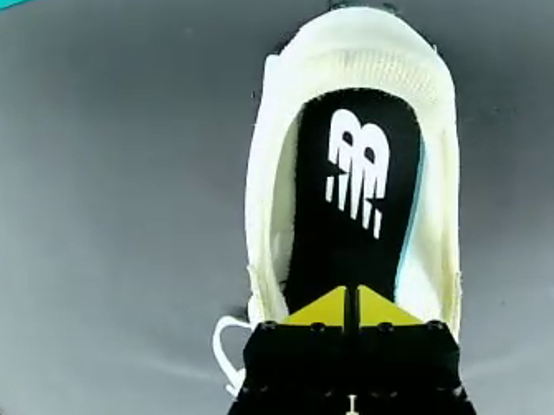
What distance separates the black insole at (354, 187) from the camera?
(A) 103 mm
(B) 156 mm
(B) 156 mm

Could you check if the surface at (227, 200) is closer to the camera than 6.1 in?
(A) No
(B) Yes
(A) No

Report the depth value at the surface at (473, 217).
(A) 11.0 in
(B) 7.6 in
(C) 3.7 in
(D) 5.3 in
(B) 7.6 in

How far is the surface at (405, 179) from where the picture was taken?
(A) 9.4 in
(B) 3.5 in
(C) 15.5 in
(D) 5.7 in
(D) 5.7 in

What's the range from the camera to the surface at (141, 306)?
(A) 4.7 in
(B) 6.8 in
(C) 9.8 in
(C) 9.8 in

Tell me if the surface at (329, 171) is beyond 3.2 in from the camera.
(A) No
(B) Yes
(B) Yes

